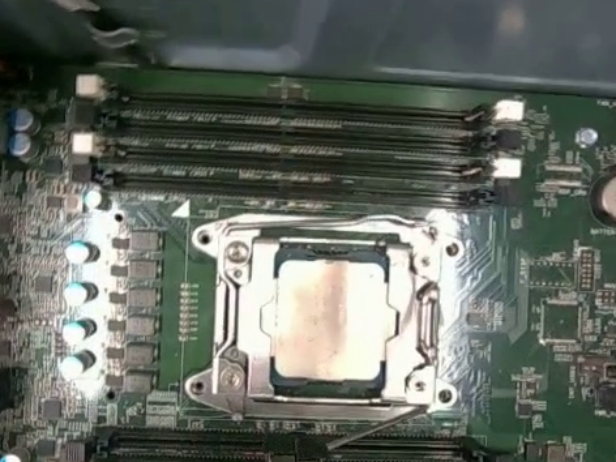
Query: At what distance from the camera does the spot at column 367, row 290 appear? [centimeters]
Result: 19.3 cm
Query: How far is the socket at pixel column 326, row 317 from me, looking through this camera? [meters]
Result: 0.190 m
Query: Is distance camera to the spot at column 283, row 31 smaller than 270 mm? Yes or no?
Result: Yes
